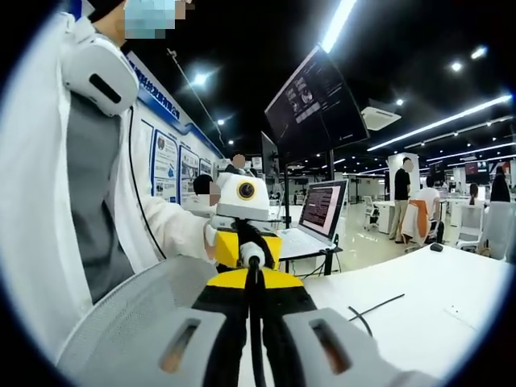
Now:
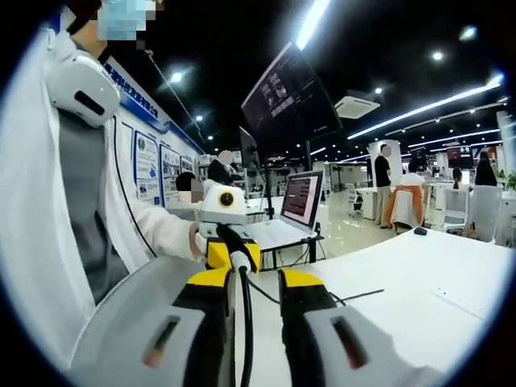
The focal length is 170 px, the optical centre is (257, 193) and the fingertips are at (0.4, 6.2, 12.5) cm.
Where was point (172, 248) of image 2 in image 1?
[185, 246]
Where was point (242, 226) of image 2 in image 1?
[262, 222]
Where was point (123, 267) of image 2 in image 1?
[129, 266]
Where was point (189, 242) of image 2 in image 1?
[203, 240]
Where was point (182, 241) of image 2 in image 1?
[196, 239]
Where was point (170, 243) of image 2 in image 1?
[182, 240]
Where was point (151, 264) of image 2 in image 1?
[161, 265]
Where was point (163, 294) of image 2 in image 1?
[171, 296]
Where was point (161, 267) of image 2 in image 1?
[172, 268]
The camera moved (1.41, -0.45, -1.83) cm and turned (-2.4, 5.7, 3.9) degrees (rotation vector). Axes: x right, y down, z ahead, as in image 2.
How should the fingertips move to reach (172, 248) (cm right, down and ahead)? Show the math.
Same point in image 1: (185, 246)
Lens distortion: too large to triangulate
Estimated depth ≈ 31.2 cm
Right of the camera ≈ -17.7 cm
Down from the camera ≈ 11.5 cm
Offset = (right, down, depth) - fingertips = (-17.7, 11.5, 31.2) - (0.4, 6.2, 12.5) = (-18.1, 5.3, 18.7) cm
Would the fingertips close on that exact spot? no
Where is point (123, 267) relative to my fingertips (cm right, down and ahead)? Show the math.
Same point in image 1: (129, 266)
Lens distortion: too large to triangulate
Estimated depth ≈ 20.3 cm
Right of the camera ≈ -22.9 cm
Down from the camera ≈ 12.6 cm
Offset = (right, down, depth) - fingertips = (-22.9, 12.6, 20.3) - (0.4, 6.2, 12.5) = (-23.3, 6.4, 7.8) cm
Would the fingertips close on that exact spot? no
